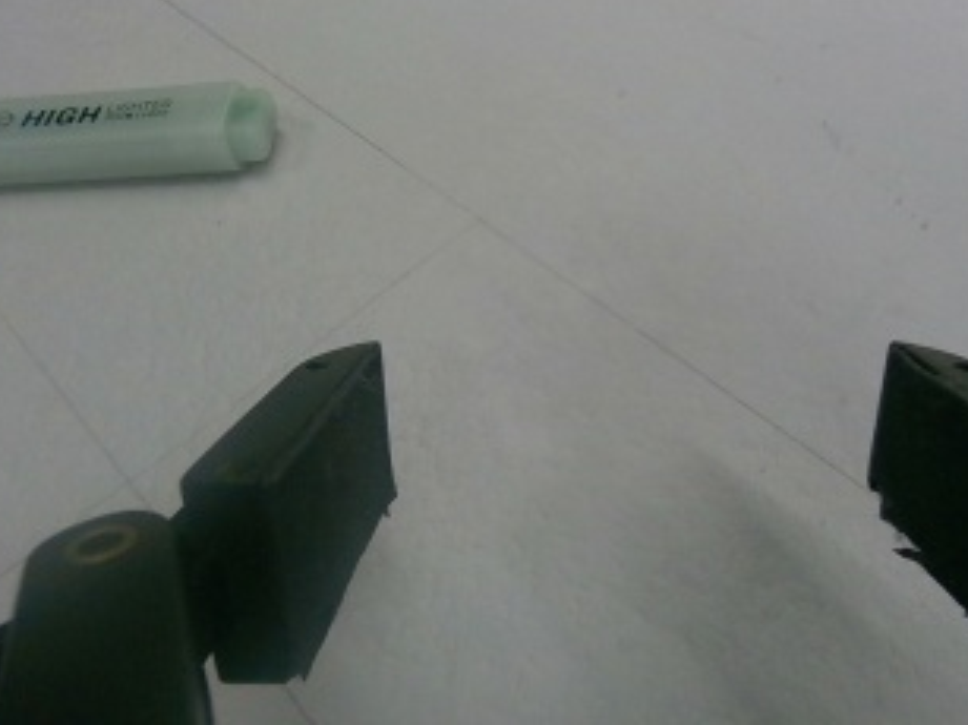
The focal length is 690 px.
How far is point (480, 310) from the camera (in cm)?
15.4
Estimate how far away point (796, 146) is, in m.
0.184
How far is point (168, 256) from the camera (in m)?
0.163
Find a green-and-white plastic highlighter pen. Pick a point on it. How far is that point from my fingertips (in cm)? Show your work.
Where the fingertips would meet: pixel (623, 386), depth ≈ 11.2 cm
Green-and-white plastic highlighter pen: pixel (93, 130), depth ≈ 16.8 cm
Forward = object depth - fingertip depth = 16.8 - 11.2 = 5.6 cm
Right of the fingertips ≈ -12.6 cm
Down from the fingertips ≈ -6.0 cm
Distance = √(forward² + right² + down²) = √(5.6² + (-12.6)² + (-6.0)²) = 15.0 cm
